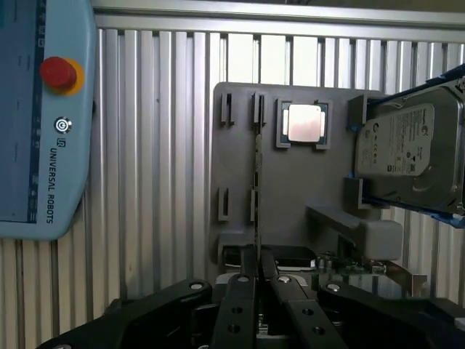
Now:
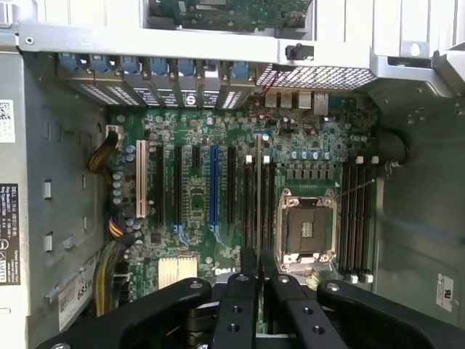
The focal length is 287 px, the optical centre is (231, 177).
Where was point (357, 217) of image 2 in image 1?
out of view
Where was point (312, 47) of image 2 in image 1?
out of view
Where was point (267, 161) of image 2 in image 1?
out of view
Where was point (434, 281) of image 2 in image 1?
out of view
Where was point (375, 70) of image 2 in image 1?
out of view
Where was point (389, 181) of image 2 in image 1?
out of view
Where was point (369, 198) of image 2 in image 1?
out of view
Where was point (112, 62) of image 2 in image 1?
out of view
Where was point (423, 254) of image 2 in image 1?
out of view
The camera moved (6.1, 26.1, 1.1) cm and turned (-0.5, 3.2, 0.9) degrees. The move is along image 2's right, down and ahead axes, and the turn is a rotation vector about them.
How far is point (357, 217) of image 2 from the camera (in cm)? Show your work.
Match in image 1: out of view, so can't triangulate
Estimated depth ≈ 36.1 cm
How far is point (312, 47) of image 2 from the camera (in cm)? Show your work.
Match in image 1: out of view, so can't triangulate
Estimated depth ≈ 19.1 cm
